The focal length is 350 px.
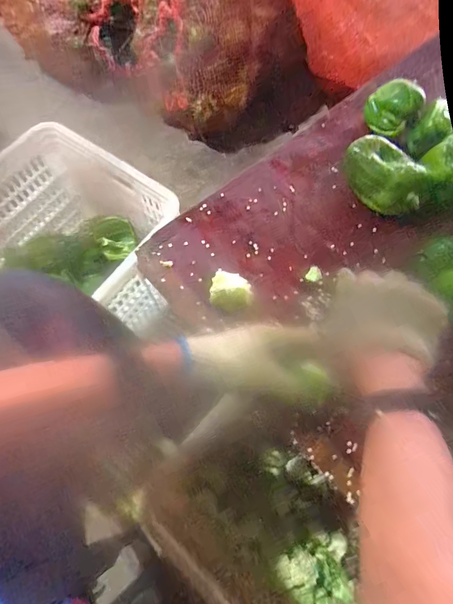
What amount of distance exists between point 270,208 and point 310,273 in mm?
116

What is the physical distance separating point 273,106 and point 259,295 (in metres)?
0.73

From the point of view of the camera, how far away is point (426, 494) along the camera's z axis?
0.21 meters

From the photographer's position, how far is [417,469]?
228mm

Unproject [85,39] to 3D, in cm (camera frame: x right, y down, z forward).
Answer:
(-39.3, -73.1, 98.1)

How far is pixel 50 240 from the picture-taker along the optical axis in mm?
804

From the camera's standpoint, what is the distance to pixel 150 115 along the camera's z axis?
40.60 inches

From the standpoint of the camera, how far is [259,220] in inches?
19.65

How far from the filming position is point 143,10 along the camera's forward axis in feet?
3.01

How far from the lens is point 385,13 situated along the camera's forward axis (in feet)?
3.28

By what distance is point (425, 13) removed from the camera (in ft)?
3.29

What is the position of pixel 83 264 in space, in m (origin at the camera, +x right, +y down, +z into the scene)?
(-0.332, -0.087, 0.818)

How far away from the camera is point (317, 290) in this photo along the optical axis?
0.46m

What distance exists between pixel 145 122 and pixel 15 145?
457 mm

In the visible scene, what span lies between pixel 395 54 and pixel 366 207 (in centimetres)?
93.3

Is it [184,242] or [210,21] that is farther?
[210,21]

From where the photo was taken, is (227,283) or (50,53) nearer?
(227,283)

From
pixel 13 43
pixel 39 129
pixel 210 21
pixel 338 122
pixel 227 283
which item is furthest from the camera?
pixel 13 43

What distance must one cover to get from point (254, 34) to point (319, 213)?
2.039 feet

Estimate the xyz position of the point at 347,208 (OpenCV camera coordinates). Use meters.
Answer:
(0.173, -0.134, 0.504)

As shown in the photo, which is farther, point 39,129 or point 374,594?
point 39,129

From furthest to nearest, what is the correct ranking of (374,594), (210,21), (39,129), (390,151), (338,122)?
(210,21)
(39,129)
(338,122)
(390,151)
(374,594)

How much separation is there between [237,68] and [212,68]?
63 mm
